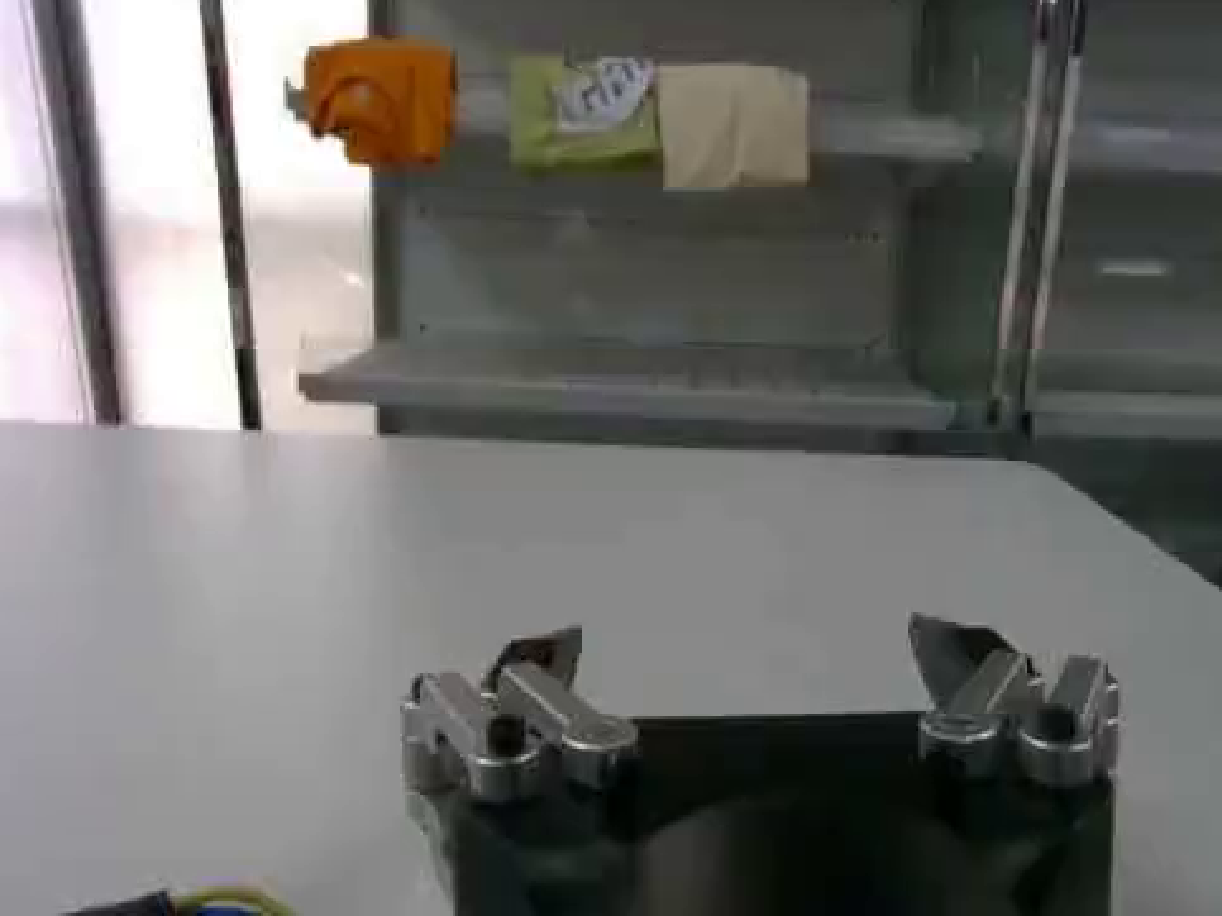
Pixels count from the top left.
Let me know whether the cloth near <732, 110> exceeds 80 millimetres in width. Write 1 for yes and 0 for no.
1

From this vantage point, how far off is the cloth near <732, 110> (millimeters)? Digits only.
1064

